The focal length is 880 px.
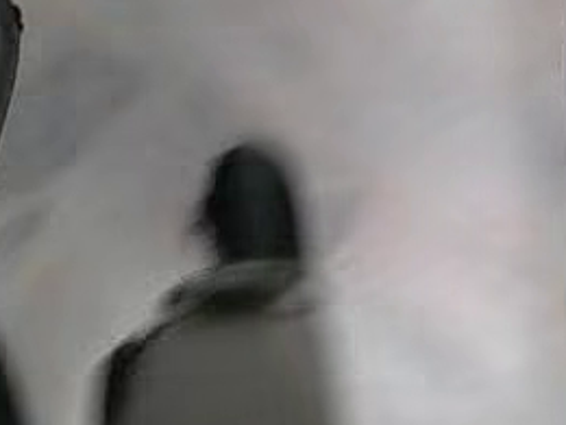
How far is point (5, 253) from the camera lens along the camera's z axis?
2.063ft

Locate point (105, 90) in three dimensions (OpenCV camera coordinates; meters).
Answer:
(-0.122, -0.085, 0.606)

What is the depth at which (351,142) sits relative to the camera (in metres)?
0.607

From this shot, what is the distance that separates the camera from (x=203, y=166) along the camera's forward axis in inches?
24.17

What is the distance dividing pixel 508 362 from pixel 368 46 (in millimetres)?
242

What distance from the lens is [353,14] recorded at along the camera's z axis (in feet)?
1.939

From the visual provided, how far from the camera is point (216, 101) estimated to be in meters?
0.605

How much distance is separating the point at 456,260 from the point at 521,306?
5.6 centimetres

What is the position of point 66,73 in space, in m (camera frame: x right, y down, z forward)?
(-0.150, -0.097, 0.606)

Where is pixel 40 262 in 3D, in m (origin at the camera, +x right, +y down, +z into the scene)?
(-0.171, 0.035, 0.630)

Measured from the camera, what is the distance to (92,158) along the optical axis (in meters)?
0.615

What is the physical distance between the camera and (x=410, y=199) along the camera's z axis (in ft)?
2.011

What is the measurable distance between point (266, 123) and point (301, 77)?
4.0cm

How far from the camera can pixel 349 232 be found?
2.031 ft

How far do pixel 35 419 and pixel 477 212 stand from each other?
0.348 metres

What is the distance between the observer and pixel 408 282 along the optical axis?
0.624 meters
